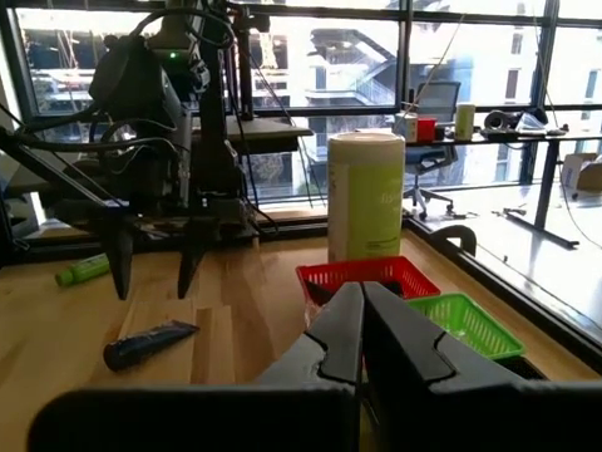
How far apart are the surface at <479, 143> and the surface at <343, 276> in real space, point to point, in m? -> 2.350 meters
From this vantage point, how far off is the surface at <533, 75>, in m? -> 3.647 meters
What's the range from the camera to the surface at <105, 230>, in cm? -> 40.7 centimeters
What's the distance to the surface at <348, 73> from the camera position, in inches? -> 133.7 inches
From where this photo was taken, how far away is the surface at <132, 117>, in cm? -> 37.8 centimeters
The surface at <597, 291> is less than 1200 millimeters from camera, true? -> No
